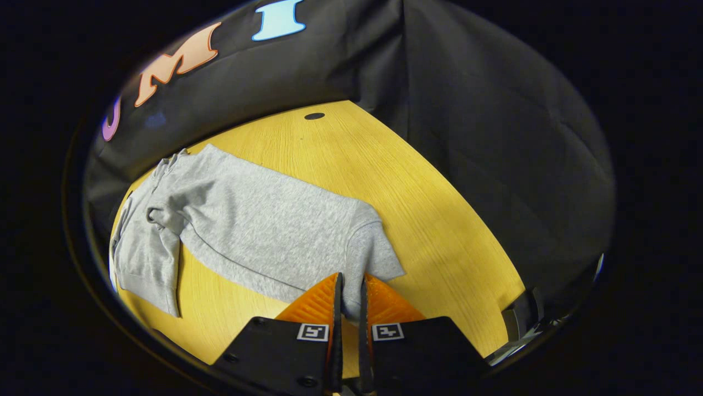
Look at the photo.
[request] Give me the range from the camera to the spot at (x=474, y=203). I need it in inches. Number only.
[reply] 19.9
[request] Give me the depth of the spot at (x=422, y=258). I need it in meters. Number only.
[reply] 0.159
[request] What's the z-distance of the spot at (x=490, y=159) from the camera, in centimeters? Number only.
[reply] 39.1
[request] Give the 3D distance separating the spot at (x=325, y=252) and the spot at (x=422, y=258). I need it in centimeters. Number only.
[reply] 9.7
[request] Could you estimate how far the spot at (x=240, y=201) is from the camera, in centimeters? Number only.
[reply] 20.6
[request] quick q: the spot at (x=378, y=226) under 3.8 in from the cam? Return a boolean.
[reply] False
